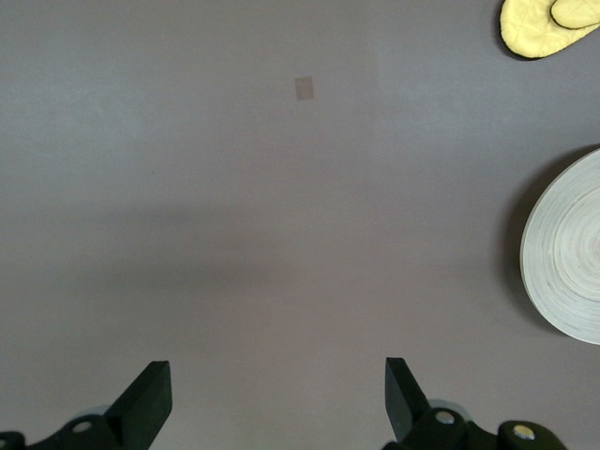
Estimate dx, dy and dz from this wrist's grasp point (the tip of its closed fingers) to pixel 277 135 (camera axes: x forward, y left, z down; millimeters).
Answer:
(353, 27, -195)

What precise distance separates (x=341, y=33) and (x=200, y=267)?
39.4 centimetres

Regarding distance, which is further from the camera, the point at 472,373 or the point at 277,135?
the point at 472,373

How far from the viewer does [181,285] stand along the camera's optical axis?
1.872 ft

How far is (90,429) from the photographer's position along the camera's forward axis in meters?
0.102

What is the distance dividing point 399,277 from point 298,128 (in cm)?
27.0

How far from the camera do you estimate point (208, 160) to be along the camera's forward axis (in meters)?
0.528

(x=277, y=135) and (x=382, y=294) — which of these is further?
(x=382, y=294)

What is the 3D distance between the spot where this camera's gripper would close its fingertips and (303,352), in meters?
0.447

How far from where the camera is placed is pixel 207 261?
561 mm

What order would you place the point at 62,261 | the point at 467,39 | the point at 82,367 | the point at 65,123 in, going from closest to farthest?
the point at 467,39 → the point at 65,123 → the point at 62,261 → the point at 82,367

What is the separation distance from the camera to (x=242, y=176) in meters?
0.531

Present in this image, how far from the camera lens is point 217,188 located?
0.536 m

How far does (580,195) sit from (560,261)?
0.317 ft

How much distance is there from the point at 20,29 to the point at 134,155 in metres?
0.220

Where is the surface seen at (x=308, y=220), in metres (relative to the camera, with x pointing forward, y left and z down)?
(0.542, -0.009, -0.012)

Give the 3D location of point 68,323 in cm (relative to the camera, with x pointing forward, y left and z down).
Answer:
(59.1, 38.4, 15.6)

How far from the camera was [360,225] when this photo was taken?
54.2 cm

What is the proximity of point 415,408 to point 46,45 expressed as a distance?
632 mm

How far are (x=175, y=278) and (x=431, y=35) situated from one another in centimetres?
51.0

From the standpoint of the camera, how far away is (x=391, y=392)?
139mm

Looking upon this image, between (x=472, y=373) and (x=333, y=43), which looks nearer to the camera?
(x=333, y=43)

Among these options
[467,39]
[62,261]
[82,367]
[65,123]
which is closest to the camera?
[467,39]

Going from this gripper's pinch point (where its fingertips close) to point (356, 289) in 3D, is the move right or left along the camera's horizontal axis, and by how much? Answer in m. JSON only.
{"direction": "right", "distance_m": 0.094}

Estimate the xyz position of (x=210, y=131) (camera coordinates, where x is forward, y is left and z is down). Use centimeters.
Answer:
(51.9, 13.2, -13.9)

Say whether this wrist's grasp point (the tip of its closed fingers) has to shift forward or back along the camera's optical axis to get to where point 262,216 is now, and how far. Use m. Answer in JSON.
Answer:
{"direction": "forward", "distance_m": 0.378}

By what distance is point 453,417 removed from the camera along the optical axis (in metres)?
0.102
